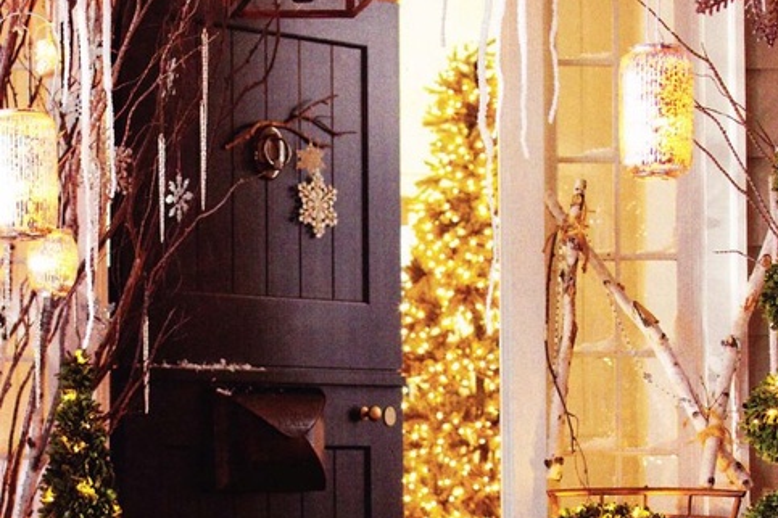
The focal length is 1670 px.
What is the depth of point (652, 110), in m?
3.635
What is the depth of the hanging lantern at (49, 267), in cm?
442.2
